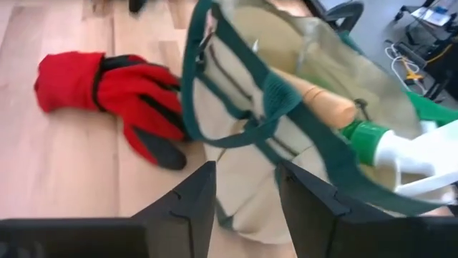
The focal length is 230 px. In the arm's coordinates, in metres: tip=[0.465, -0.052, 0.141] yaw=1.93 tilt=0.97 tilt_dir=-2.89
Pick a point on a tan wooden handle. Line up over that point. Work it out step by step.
Tan wooden handle: at (314, 93)
Where the gripper would land: (213, 232)
Error right in the picture ≈ 0.041 m
Error up in the picture ≈ 0.049 m
Picture right, in the arm's axes = (cos(yaw), sin(yaw)) = (cos(1.93), sin(1.93)) = (-0.352, 0.936)
Picture up, in the arm's axes = (-sin(yaw), cos(yaw)) = (-0.936, -0.352)
Move = error right × picture right + error up × picture up = 0.041 × (-0.352, 0.936) + 0.049 × (-0.936, -0.352) = (-0.060, 0.021) m
Target = tip + move = (0.465, -0.052) + (-0.060, 0.021) = (0.405, -0.031) m
Distance to move = √((-0.060)² + 0.021²) = 0.064 m
Lined up already (within 0.02 m)? 0.064 ≥ 0.02, so no
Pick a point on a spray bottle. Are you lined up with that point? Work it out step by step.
Spray bottle: at (390, 146)
Where the gripper would land: (213, 232)
Error right in the picture ≈ 0.093 m
Error up in the picture ≈ 0.026 m
Picture right, in the arm's axes = (cos(yaw), sin(yaw)) = (cos(1.93), sin(1.93)) = (-0.352, 0.936)
Picture up, in the arm's axes = (-sin(yaw), cos(yaw)) = (-0.936, -0.352)
Move = error right × picture right + error up × picture up = 0.093 × (-0.352, 0.936) + 0.026 × (-0.936, -0.352) = (-0.057, 0.078) m
Target = tip + move = (0.465, -0.052) + (-0.057, 0.078) = (0.408, 0.026) m
Distance to move = √((-0.057)² + 0.078²) = 0.097 m
Lined up (within 0.02 m)? 0.097 ≥ 0.02, so no
